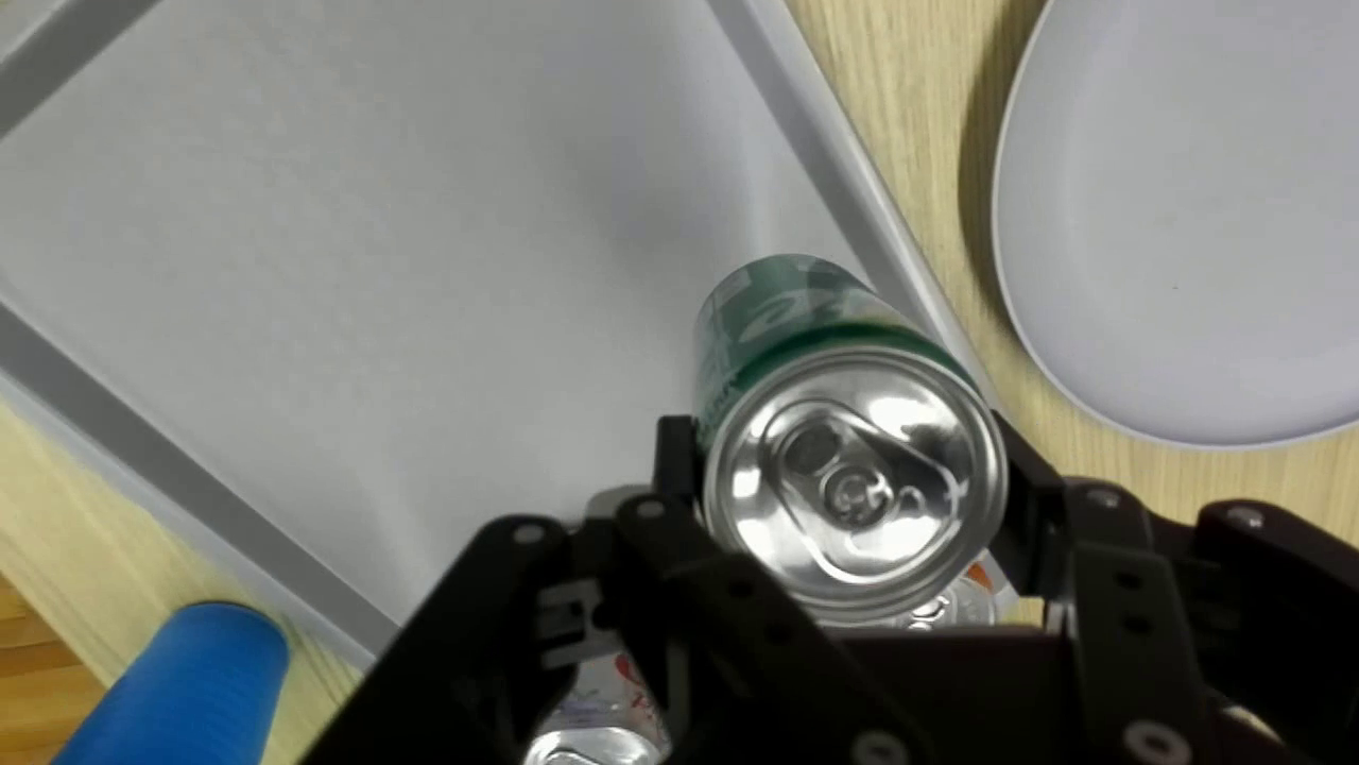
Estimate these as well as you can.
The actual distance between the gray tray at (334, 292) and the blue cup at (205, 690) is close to 6.7 inches.
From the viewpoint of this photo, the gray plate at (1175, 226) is 11.9 inches away.
